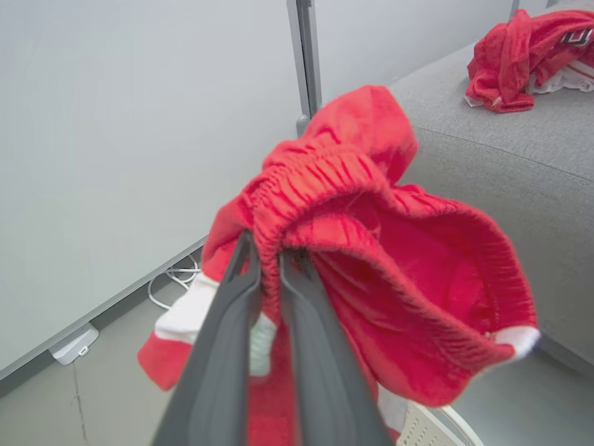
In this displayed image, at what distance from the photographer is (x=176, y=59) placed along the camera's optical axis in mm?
513

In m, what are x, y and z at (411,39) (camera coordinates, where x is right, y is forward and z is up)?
(0.343, 0.896, 0.547)

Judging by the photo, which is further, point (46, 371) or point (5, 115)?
point (46, 371)

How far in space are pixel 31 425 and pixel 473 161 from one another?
883mm

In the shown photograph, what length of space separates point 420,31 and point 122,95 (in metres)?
0.866

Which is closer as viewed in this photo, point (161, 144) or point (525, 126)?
point (525, 126)

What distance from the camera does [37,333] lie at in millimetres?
562

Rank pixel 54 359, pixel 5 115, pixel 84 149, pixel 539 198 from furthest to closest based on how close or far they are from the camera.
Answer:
pixel 54 359
pixel 84 149
pixel 5 115
pixel 539 198

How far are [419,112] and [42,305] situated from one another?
2.481ft

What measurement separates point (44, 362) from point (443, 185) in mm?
874

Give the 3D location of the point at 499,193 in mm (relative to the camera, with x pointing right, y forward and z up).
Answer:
(249, 382, 36)

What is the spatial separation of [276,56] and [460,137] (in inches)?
16.90

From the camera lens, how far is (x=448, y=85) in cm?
48.1

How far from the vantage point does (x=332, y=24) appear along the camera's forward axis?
69.9cm

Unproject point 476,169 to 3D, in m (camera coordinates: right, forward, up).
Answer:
(0.230, 0.397, 0.069)

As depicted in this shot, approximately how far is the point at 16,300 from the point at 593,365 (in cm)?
89.5

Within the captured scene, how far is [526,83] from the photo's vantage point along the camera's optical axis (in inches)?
15.60

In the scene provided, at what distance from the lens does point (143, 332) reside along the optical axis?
655 millimetres

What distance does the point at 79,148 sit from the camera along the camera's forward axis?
1.561 ft

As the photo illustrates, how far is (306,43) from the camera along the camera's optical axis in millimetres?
683

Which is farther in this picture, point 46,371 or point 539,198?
point 46,371

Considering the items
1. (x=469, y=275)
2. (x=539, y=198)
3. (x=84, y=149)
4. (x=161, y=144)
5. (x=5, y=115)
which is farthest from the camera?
(x=161, y=144)

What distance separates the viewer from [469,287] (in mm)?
138
